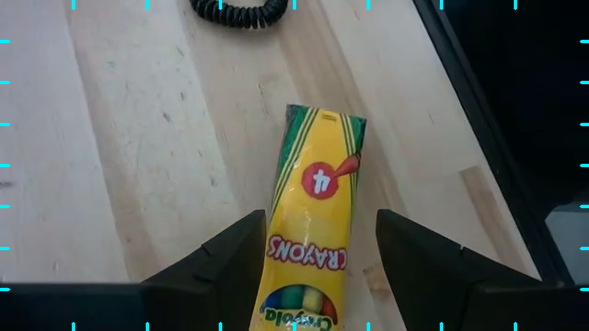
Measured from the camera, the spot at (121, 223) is 11.4 cm away.
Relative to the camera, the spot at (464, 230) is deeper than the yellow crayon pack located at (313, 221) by 4.4 cm.
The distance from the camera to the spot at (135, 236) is 11.5 cm.
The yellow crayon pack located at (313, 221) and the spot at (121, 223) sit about 7.4 cm from each other.
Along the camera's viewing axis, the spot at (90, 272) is 10.8 cm out.
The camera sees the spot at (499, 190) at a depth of 17.0 cm.
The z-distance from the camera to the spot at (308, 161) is 12.0 cm.
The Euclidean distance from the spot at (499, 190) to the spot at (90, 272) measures 20.3 cm.
